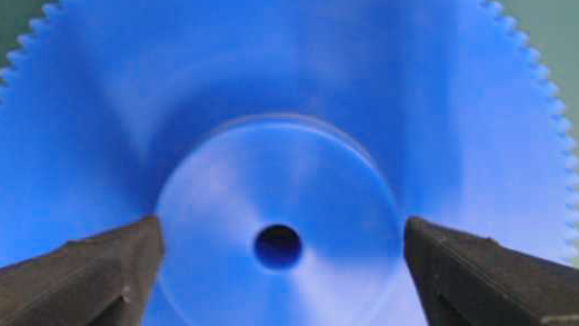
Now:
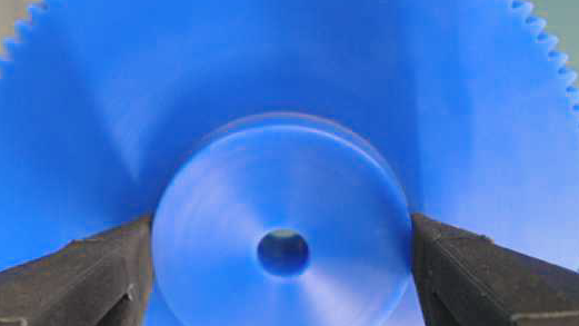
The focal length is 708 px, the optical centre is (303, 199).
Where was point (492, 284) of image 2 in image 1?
on the gripper
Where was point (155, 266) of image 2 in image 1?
moved
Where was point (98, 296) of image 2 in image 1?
on the gripper
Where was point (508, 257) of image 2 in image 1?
on the gripper
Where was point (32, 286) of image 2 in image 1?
on the gripper
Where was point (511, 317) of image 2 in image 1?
on the gripper
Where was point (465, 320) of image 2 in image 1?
on the gripper
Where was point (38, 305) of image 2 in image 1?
on the gripper
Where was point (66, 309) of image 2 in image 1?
on the gripper
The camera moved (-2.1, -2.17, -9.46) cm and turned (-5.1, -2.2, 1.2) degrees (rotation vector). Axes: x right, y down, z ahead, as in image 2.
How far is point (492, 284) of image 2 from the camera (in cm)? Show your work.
In image 1: it moves with the camera, so can't triangulate
Depth ≈ 11.1 cm
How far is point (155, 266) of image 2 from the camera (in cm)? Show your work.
In image 1: it moved, so can't triangulate
Depth ≈ 16.2 cm
